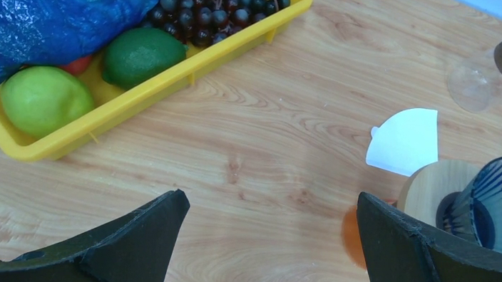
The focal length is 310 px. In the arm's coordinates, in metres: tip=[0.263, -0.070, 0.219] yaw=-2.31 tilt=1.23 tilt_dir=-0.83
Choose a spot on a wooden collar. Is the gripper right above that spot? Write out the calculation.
Wooden collar: at (426, 188)
Going straight down, the gripper lands at: (222, 236)
Error right in the picture ≈ 0.154 m
Error up in the picture ≈ 0.031 m
Picture right, in the arm's axes = (cos(yaw), sin(yaw)) = (cos(-2.31), sin(-2.31)) = (-0.674, -0.739)
Picture up, in the arm's axes = (-sin(yaw), cos(yaw)) = (0.739, -0.674)
Move = error right × picture right + error up × picture up = 0.154 × (-0.674, -0.739) + 0.031 × (0.739, -0.674) = (-0.081, -0.135) m
Goal = tip + move = (0.263, -0.070) + (-0.081, -0.135) = (0.182, -0.205) m
Length of the move = √((-0.081)² + (-0.135)²) = 0.157 m
Lined up (within 0.02 m)? 0.157 ≥ 0.02, so no
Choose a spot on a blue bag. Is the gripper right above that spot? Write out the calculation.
Blue bag: at (48, 20)
Going straight down, the gripper lands at: (222, 236)
Error right in the picture ≈ -0.169 m
Error up in the picture ≈ 0.168 m
Picture right, in the arm's axes = (cos(yaw), sin(yaw)) = (cos(-2.31), sin(-2.31)) = (-0.674, -0.739)
Picture up, in the arm's axes = (-sin(yaw), cos(yaw)) = (0.739, -0.674)
Move = error right × picture right + error up × picture up = -0.169 × (-0.674, -0.739) + 0.168 × (0.739, -0.674) = (0.238, 0.012) m
Goal = tip + move = (0.263, -0.070) + (0.238, 0.012) = (0.501, -0.058) m
Length of the move = √(0.238² + 0.012²) = 0.238 m
Lined up (within 0.02 m)? 0.238 ≥ 0.02, so no
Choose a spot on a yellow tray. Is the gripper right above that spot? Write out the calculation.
Yellow tray: at (176, 74)
Going straight down, the gripper lands at: (222, 236)
Error right in the picture ≈ -0.062 m
Error up in the picture ≈ 0.153 m
Picture right, in the arm's axes = (cos(yaw), sin(yaw)) = (cos(-2.31), sin(-2.31)) = (-0.674, -0.739)
Picture up, in the arm's axes = (-sin(yaw), cos(yaw)) = (0.739, -0.674)
Move = error right × picture right + error up × picture up = -0.062 × (-0.674, -0.739) + 0.153 × (0.739, -0.674) = (0.155, -0.057) m
Goal = tip + move = (0.263, -0.070) + (0.155, -0.057) = (0.418, -0.127) m
Length of the move = √(0.155² + (-0.057)²) = 0.165 m
Lined up (within 0.02 m)? 0.165 ≥ 0.02, so no
